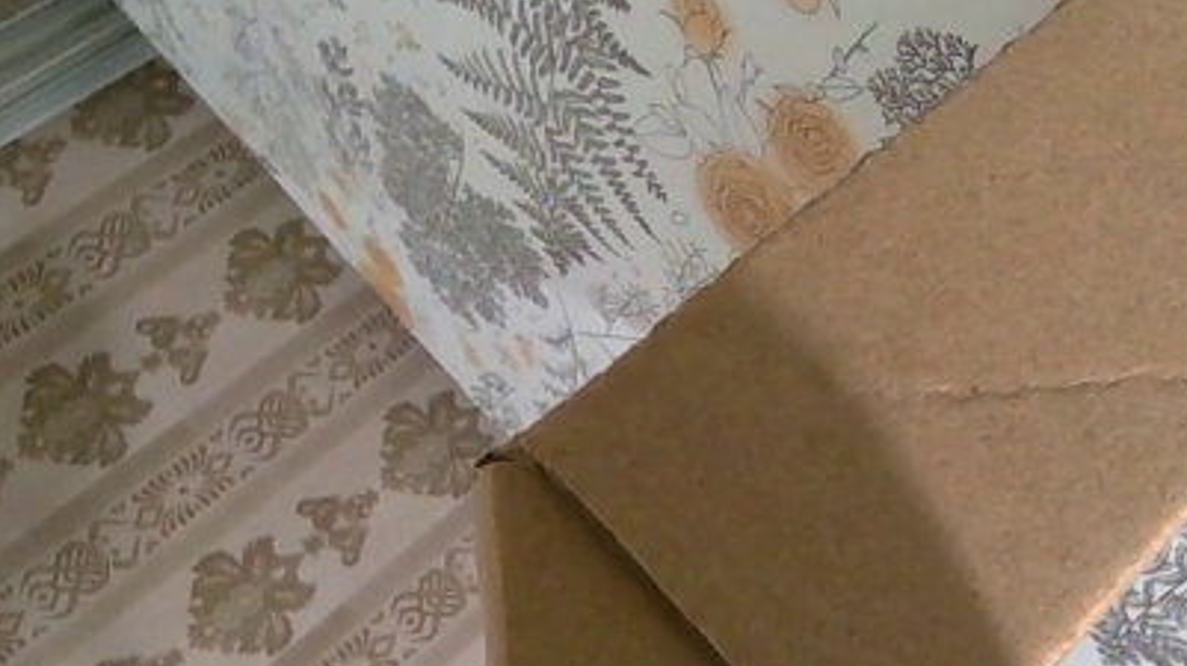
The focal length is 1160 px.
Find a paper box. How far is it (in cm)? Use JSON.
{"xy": [803, 546], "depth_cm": 9.2}
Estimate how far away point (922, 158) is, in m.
0.105
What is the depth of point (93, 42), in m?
0.684
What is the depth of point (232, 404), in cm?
67.6
